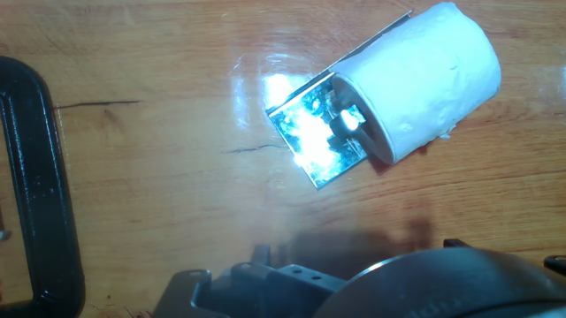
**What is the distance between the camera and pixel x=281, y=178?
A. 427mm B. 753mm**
A.

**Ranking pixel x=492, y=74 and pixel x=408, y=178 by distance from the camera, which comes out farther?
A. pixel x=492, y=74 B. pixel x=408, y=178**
B.

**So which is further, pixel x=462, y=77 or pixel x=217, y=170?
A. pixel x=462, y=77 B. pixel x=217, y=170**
B.

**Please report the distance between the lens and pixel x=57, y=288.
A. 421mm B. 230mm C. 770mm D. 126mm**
A.

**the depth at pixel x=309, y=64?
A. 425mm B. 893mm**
A.

